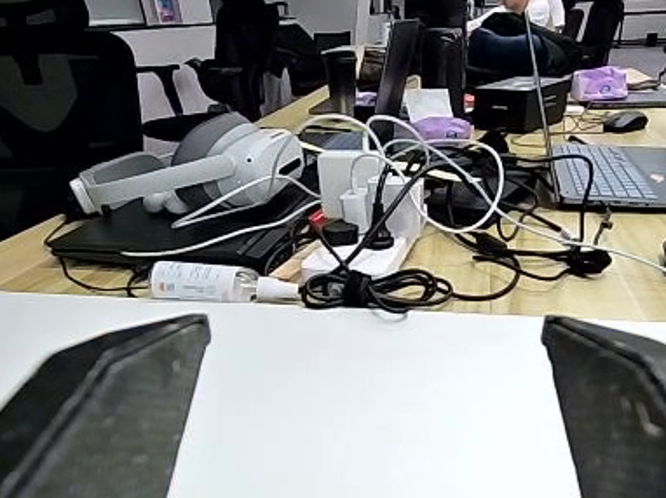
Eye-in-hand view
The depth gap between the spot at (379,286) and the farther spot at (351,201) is 9.5cm.
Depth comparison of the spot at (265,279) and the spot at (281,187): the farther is the spot at (281,187).
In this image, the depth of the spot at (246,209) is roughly 67.3cm.
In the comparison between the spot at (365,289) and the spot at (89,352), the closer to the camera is the spot at (89,352).
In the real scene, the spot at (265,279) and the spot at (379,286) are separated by 11.0cm, point to point.
